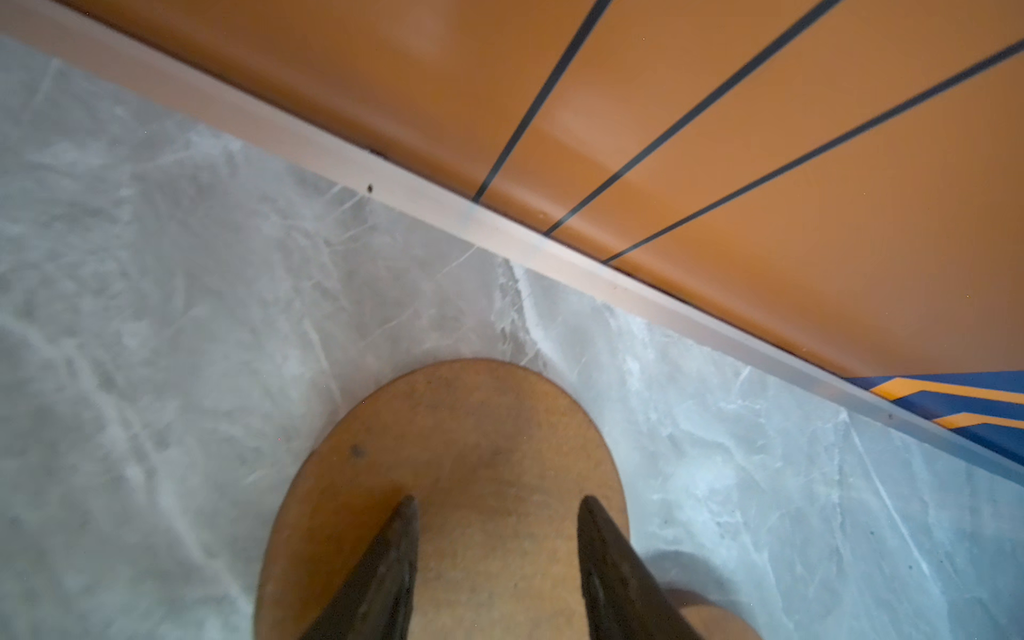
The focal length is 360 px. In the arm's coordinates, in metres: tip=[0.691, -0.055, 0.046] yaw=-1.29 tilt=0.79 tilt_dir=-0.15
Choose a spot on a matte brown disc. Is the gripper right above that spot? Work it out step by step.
Matte brown disc: pixel (459, 444)
Going straight down, the gripper lands at: (475, 506)
Error right in the picture ≈ -0.005 m
Error up in the picture ≈ 0.017 m
Picture right, in the arm's axes = (cos(yaw), sin(yaw)) = (cos(-1.29), sin(-1.29)) = (0.277, -0.961)
Picture up, in the arm's axes = (-sin(yaw), cos(yaw)) = (0.961, 0.277)
Move = error right × picture right + error up × picture up = -0.005 × (0.277, -0.961) + 0.017 × (0.961, 0.277) = (0.015, 0.010) m
Target = tip + move = (0.691, -0.055) + (0.015, 0.010) = (0.706, -0.045) m
Length of the move = √(0.015² + 0.010²) = 0.018 m
Lined up (within 0.02 m)? 0.018 < 0.02, so yes
